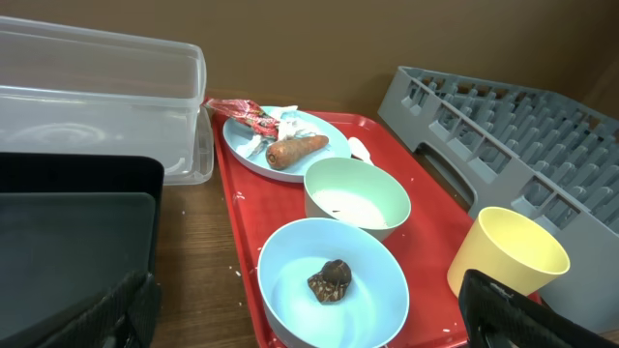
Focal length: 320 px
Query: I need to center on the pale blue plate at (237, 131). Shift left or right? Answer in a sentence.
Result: I'd say left.
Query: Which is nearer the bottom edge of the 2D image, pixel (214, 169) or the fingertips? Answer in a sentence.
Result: The fingertips are nearer the bottom of the 2D image than pixel (214, 169).
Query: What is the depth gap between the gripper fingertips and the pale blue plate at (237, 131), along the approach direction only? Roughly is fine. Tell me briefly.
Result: Roughly 35 cm ahead of the tips.
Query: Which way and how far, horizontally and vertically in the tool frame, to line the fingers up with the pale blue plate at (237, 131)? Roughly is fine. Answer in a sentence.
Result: It's 10 cm to the left and 7 cm down in the gripper's frame.
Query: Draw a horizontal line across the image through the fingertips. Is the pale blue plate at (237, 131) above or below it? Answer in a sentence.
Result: In the image, the pale blue plate at (237, 131) is above the fingertips.
